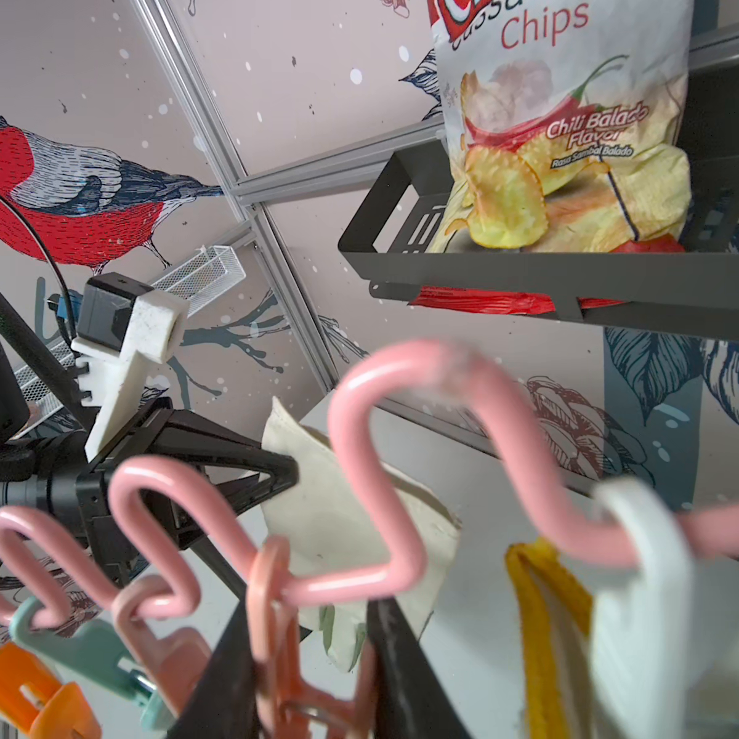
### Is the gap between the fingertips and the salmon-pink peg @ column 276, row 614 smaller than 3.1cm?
yes

